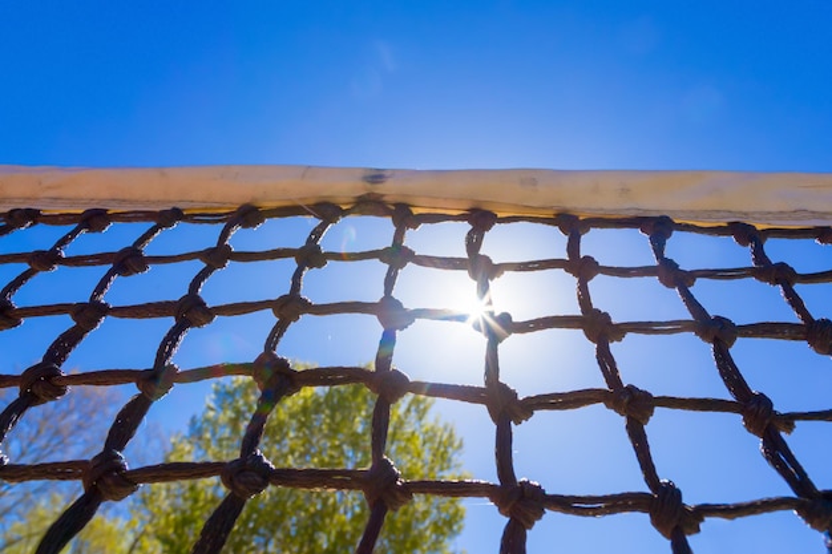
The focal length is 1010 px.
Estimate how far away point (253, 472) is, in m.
0.308
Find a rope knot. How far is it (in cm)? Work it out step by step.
Location: (109, 476)
Opposite edges: (92, 459), (128, 496)
Apparent size = sqrt((128 - 92)^2 + (496 - 459)^2) = 52 px
Actual size: about 1.6 cm
Depth = focal length * actual size / apparent size = 1010 * 1.6 / 52 = 31.1 cm
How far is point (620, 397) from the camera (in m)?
0.339
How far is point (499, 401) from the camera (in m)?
0.344
